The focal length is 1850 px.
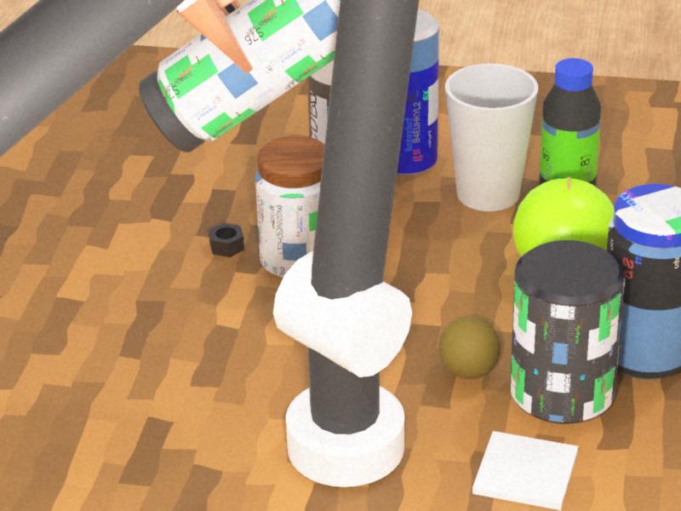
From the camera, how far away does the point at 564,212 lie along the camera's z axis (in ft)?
4.523

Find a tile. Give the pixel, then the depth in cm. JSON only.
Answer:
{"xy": [525, 470], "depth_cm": 123.9}

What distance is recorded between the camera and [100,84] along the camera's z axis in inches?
66.42

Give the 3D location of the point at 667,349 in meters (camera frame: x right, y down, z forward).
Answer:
(0.231, 0.066, 1.302)

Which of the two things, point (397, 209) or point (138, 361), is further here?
point (397, 209)

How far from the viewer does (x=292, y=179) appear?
54.09 inches

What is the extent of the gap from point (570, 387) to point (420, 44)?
34.8 cm

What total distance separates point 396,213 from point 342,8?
0.429 meters

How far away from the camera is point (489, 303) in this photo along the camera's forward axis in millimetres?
1402

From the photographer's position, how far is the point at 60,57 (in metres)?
0.908

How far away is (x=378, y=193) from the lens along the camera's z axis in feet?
3.729

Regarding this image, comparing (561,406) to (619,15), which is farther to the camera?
(619,15)

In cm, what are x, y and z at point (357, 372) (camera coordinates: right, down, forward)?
(1.1, 7.5, 117.9)

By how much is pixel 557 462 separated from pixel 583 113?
340 mm

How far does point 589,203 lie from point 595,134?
0.392ft

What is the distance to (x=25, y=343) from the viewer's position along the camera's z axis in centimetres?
137.3

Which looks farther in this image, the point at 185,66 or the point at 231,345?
the point at 231,345

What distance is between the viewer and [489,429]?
1.283m

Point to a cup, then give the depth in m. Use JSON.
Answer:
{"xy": [489, 132], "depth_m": 1.452}
